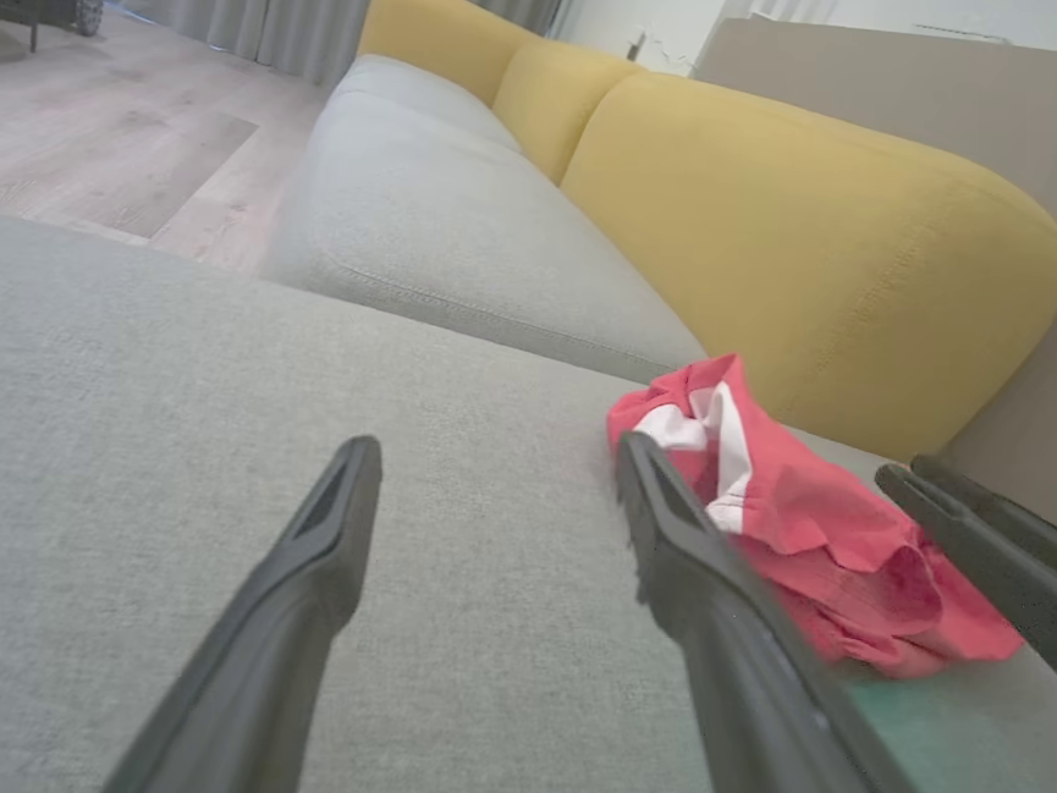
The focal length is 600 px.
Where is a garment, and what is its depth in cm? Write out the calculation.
Location: (887, 607)
Endpoints: (659, 378), (942, 665)
Span in pixels = sqrt((942 - 659)^2 + (665 - 378)^2) = 403 px
True span ≈ 20.5 cm
Depth = focal length * true span / span in pixels = 600 * 20.5 / 403 = 30.5 cm
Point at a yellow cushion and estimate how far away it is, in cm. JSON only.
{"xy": [849, 259], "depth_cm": 70.3}
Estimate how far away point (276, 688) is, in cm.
6.3
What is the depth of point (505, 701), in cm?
21.3
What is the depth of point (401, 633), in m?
0.218
